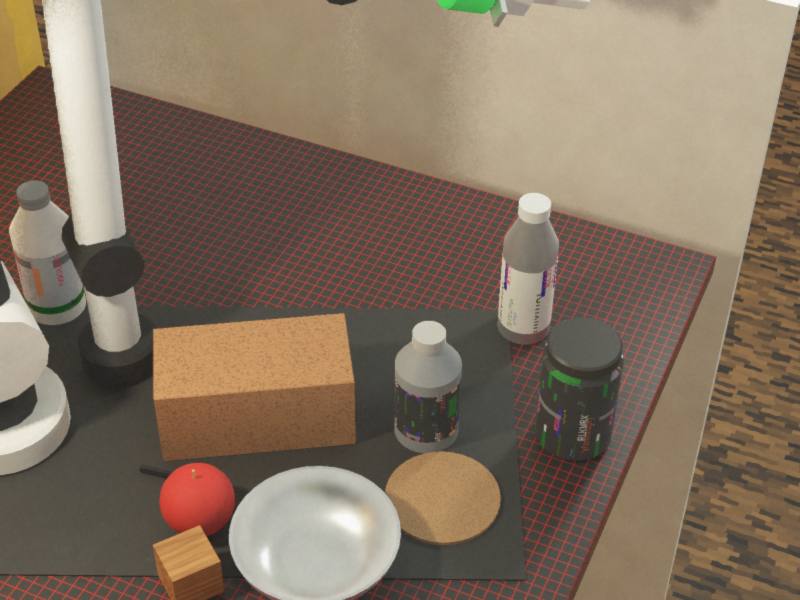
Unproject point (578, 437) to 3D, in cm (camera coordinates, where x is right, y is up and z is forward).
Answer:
(16.2, -12.5, 133.0)

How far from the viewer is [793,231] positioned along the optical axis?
9.862 feet

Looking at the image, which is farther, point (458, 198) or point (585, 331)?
point (458, 198)

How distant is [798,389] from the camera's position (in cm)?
268.4

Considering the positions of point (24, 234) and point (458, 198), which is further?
point (458, 198)

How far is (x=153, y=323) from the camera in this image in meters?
1.44

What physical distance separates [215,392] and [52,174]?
48.3 cm

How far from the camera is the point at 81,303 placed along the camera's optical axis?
149.0cm

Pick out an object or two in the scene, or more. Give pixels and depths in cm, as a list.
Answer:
- bottle (44, 257): 142.0 cm
- box (253, 386): 130.7 cm

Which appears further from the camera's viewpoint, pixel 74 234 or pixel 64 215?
pixel 64 215

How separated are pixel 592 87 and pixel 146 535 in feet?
2.41

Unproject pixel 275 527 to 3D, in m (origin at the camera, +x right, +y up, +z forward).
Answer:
(-0.110, -0.200, 1.287)

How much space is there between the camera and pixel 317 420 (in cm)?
134.0

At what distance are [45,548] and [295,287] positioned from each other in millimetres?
394

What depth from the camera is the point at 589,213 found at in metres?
1.79

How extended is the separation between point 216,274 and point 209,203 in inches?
4.64

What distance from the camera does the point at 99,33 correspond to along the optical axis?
1181mm

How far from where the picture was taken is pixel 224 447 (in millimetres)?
1350
